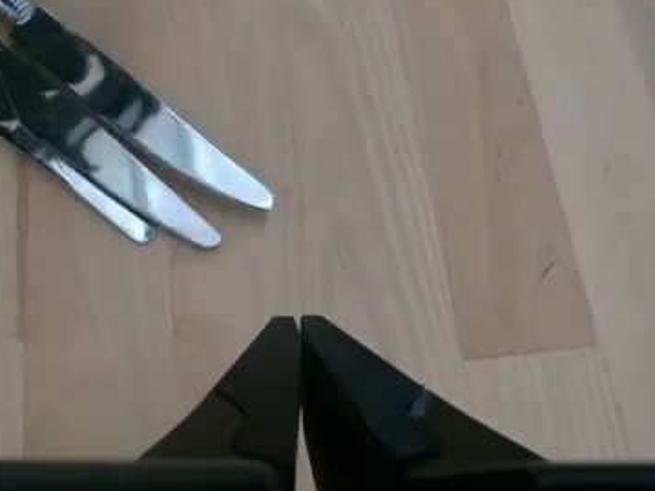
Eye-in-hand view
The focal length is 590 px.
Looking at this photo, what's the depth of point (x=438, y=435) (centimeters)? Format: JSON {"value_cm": 6.5}
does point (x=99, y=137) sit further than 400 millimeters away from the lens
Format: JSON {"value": false}
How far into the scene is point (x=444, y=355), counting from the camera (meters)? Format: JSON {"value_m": 0.196}
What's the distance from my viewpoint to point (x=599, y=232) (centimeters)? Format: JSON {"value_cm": 22.1}
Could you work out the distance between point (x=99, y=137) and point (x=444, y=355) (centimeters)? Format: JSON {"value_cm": 13.6}
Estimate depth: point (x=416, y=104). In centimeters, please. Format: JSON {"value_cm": 22.4}
